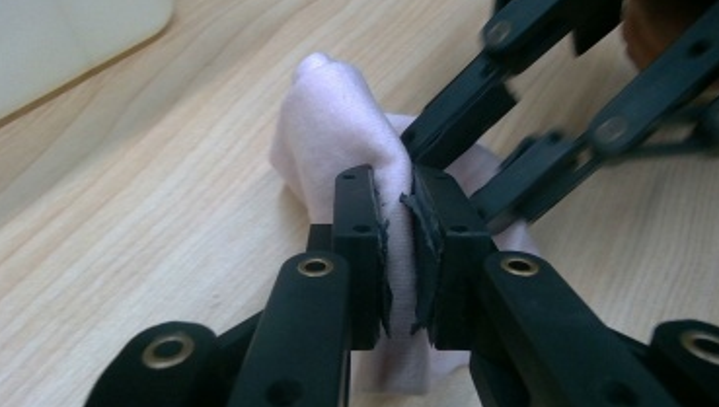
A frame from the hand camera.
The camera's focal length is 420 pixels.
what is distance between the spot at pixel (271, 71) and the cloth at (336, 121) 11.0cm
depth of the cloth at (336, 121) 9.3cm
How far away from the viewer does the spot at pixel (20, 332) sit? 12.0cm
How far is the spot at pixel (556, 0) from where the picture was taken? 11.2cm
